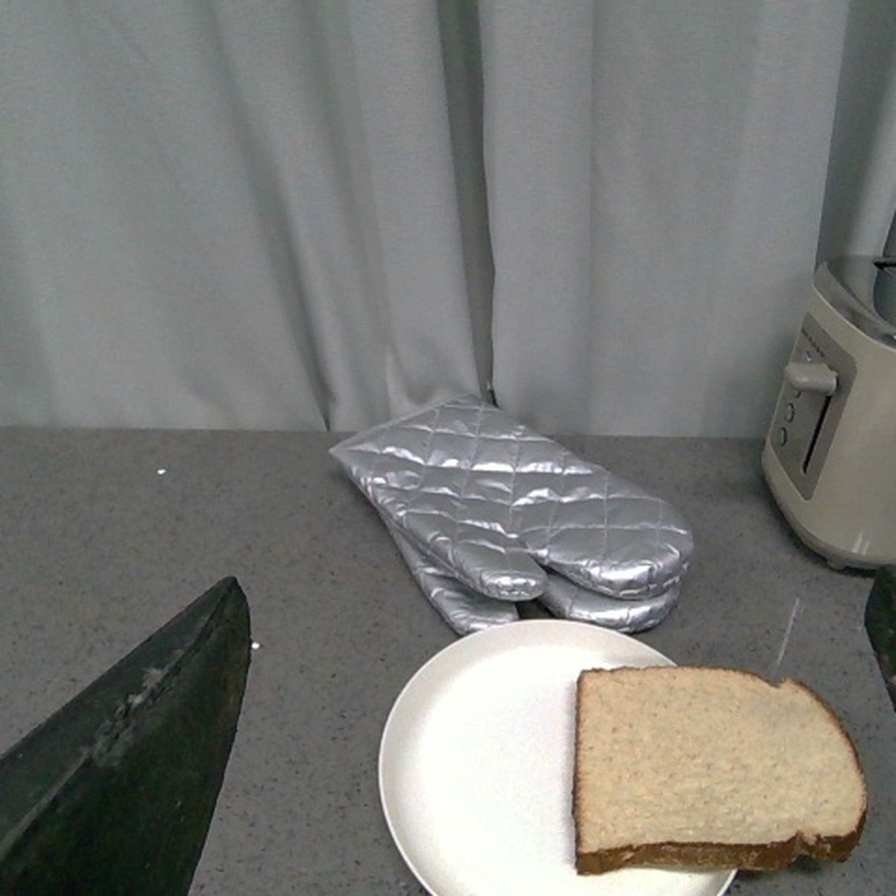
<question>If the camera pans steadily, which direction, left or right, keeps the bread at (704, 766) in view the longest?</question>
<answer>right</answer>
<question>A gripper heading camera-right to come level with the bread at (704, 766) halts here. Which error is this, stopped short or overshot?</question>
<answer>stopped short</answer>
